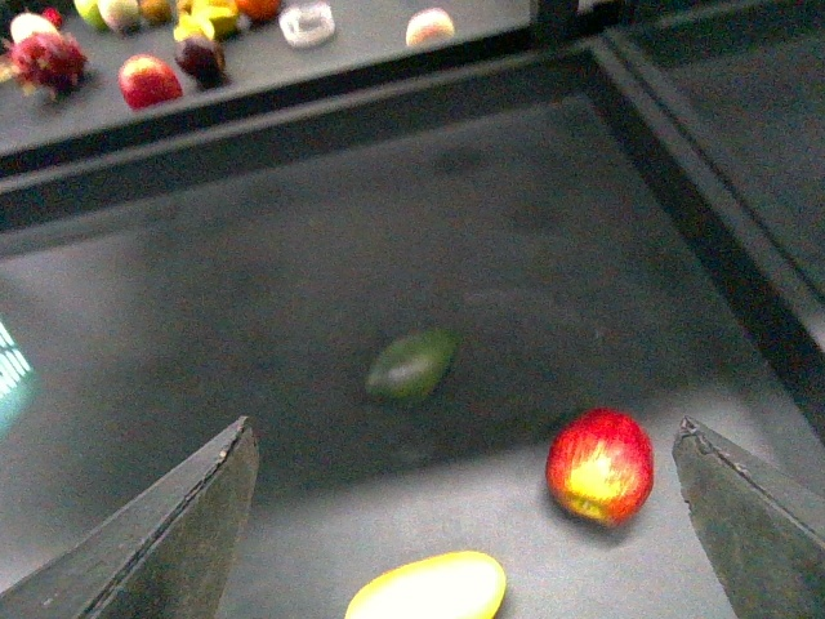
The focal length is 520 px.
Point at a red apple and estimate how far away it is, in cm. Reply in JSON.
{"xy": [600, 461], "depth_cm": 37.0}
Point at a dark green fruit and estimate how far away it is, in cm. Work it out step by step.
Pixel: (410, 366)
Edges: (393, 399), (428, 330)
Size in pixels = sqrt((428 - 393)^2 + (399 - 330)^2) = 77 px
Actual size ≈ 7.5 cm
Depth = focal length * actual size / size in pixels = 520 * 7.5 / 77 = 50.6 cm
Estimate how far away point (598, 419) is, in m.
0.402
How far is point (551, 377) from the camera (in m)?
0.485
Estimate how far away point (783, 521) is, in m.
0.073
